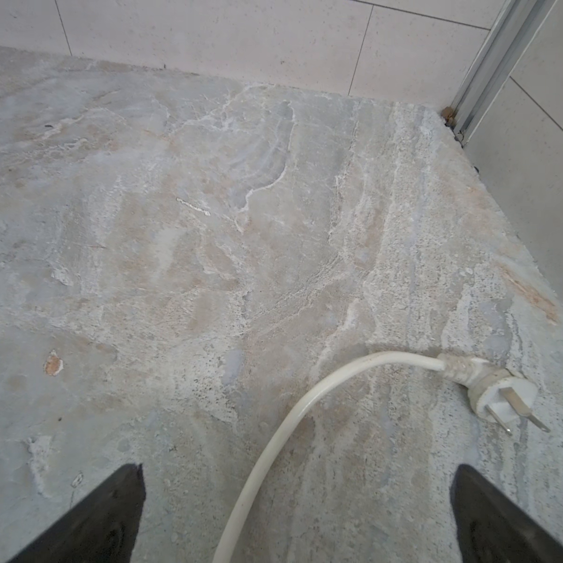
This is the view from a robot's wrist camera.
What direction, left or right, puts the gripper in line with the white two-pin plug @ 498,394? right
if the hand moves 10 centimetres straight ahead, does it still fall short of the white two-pin plug @ 498,394 no
